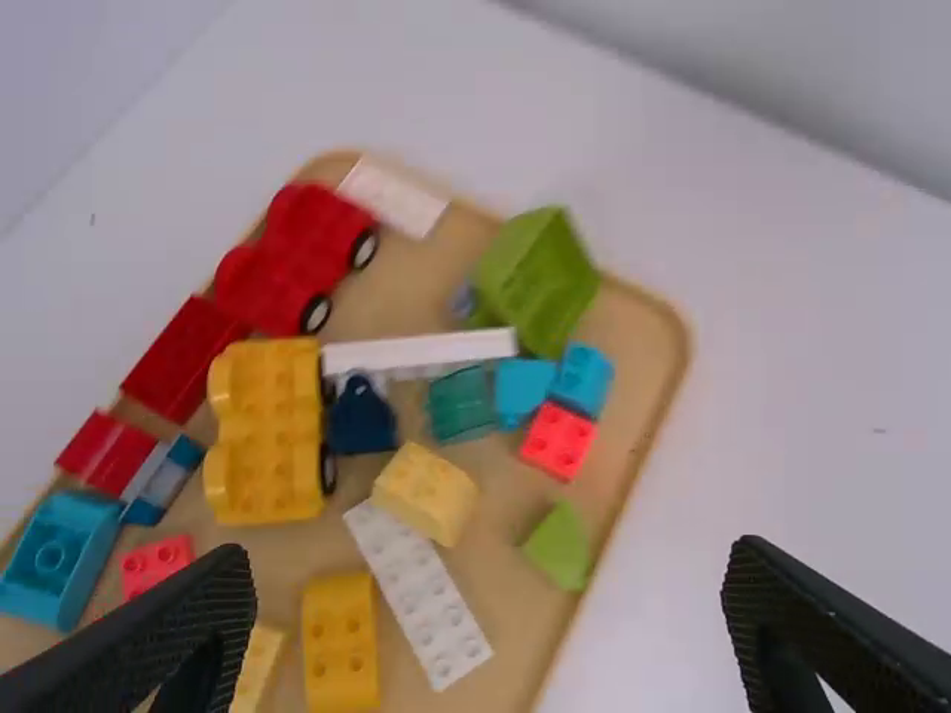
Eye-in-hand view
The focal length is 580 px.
Along the gripper's forward direction, how far do the fingertips have left to the longer yellow brick at (343, 645), in centimeters? Answer in JSON.
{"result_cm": 11.5}

Is the yellow block still farther away than 6.6 centimetres along the line the tool tip is pointing? Answer in JSON.
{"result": true}

Would the gripper still be short of the white studded plate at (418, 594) after advancing 6 centimetres in the direction it points? Answer in JSON.
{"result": true}

The longer yellow brick at (343, 645), left or right of the fingertips, and how much, in centimeters? Answer in JSON. Use signs: + is right.
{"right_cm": -6.9}

Gripper needs to go left or right to reach the yellow block? Answer in JSON.
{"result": "left"}

if the hand moves 30 centimetres straight ahead, does it still fall short of the long white brick at (418, 352)
Answer in JSON.
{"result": false}

